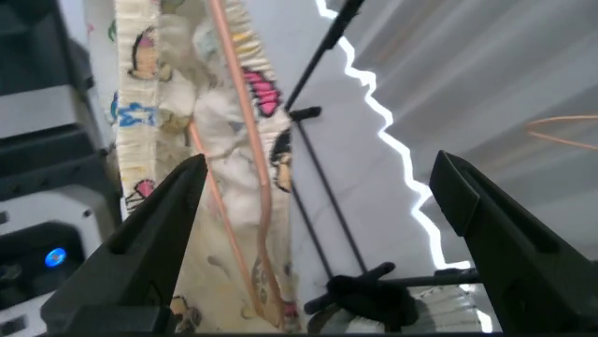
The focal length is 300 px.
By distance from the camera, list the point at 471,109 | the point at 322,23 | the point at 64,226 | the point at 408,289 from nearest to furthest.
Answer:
the point at 64,226
the point at 408,289
the point at 471,109
the point at 322,23

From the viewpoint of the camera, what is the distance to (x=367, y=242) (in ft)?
3.92

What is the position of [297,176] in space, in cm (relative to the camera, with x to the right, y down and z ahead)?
(0.3, 3.9, 120.8)

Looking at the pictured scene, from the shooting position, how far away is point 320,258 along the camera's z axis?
1.13 m

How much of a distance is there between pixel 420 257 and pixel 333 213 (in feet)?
1.33

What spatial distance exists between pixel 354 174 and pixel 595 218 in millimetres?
739

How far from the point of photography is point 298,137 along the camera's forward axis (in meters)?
1.26

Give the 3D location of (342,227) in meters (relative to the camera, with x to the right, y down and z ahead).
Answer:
(0.179, 0.237, 1.188)

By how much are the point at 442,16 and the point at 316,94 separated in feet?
1.83

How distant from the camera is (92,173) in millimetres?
350

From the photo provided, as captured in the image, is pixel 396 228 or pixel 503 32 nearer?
pixel 503 32

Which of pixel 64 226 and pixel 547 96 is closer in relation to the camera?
pixel 64 226

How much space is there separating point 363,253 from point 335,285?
41.3cm

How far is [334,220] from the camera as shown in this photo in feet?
3.90

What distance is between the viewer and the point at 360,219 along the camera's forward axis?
1.22m

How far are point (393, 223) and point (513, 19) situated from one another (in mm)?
793

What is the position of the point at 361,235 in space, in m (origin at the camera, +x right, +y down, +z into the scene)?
(0.255, 0.273, 1.199)

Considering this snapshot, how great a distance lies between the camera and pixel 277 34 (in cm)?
140.5

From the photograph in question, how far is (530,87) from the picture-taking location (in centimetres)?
84.8

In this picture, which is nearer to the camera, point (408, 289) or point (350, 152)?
point (408, 289)

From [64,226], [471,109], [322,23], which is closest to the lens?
[64,226]

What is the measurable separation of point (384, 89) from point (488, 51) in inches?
19.78

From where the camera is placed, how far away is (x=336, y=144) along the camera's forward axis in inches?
51.16
